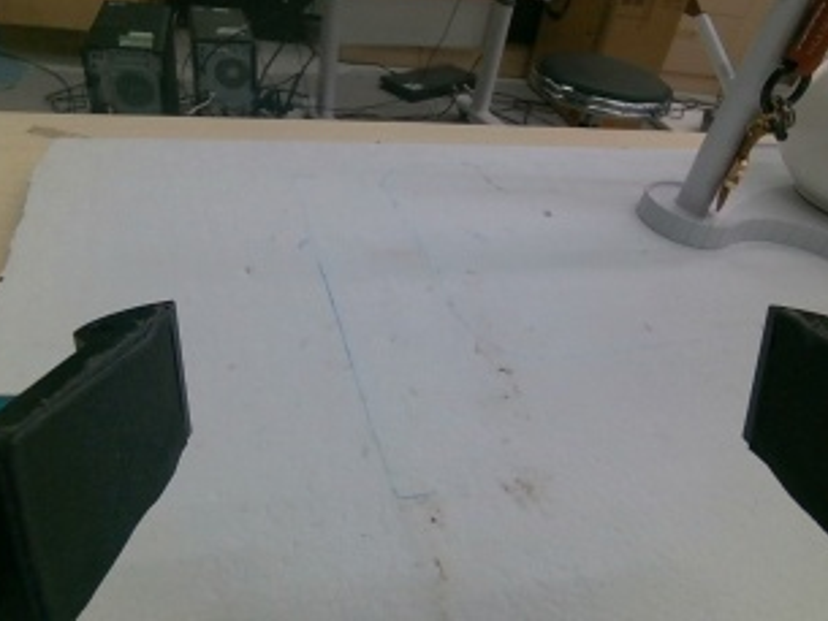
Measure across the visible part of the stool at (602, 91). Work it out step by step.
Real size ≈ 29.7 cm
Endpoints: (534, 74), (668, 108)
Size in pixels = √((668 − 534)² + (108 − 74)²) = 138 px
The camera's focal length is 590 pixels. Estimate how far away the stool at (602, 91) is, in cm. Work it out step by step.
Distance = focal length × real size ÷ size in pixels = 590 × 29.7 ÷ 138 = 127.0 cm
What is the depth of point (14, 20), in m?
2.038
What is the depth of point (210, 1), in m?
2.457
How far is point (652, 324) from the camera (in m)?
0.283
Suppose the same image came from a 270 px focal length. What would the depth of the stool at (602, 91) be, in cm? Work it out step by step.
Distance = focal length × real size ÷ size in pixels = 270 × 29.7 ÷ 138 = 58.1 cm
